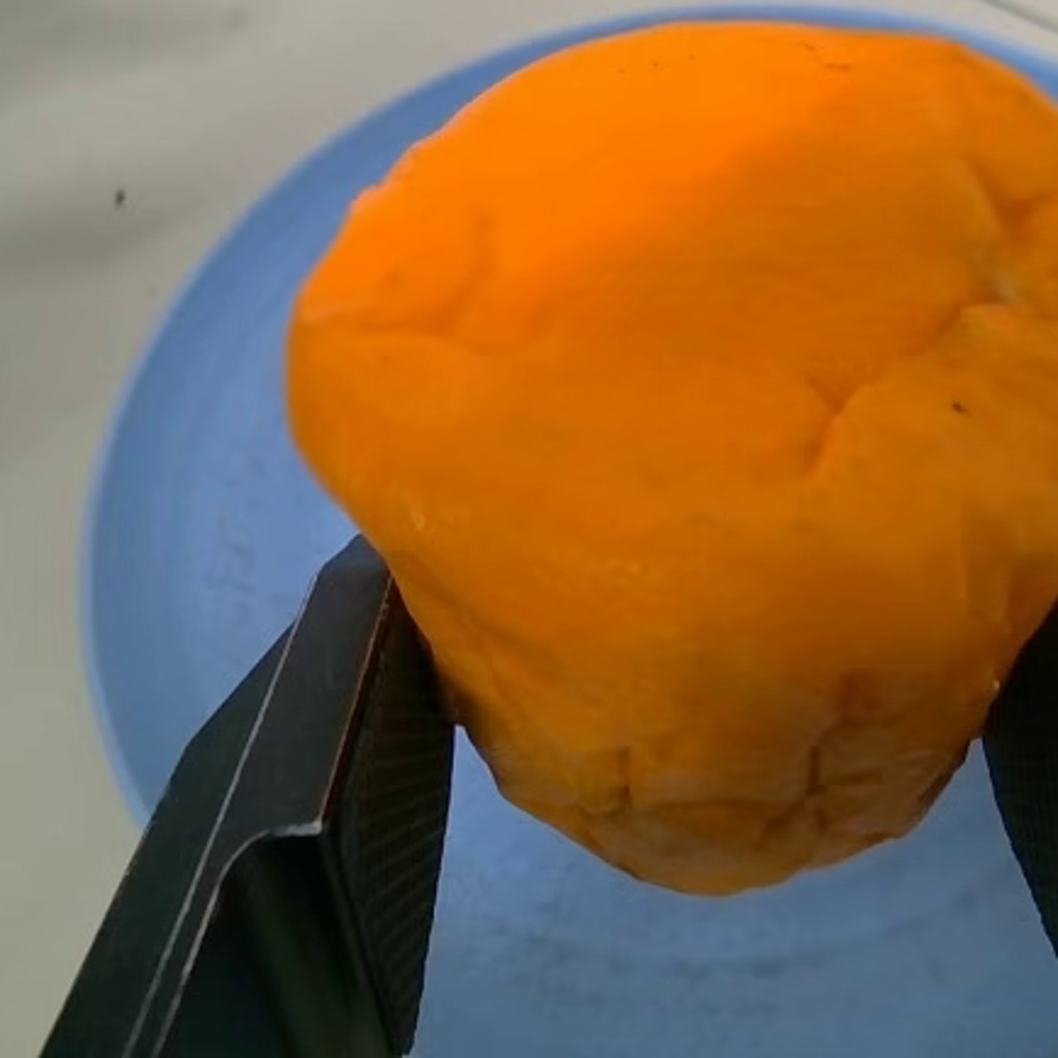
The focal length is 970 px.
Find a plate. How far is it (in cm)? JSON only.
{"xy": [181, 547], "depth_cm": 17.0}
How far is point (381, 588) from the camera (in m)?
0.077
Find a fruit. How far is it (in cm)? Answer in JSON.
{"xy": [730, 422], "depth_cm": 6.0}
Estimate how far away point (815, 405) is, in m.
0.061
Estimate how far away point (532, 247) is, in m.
0.068
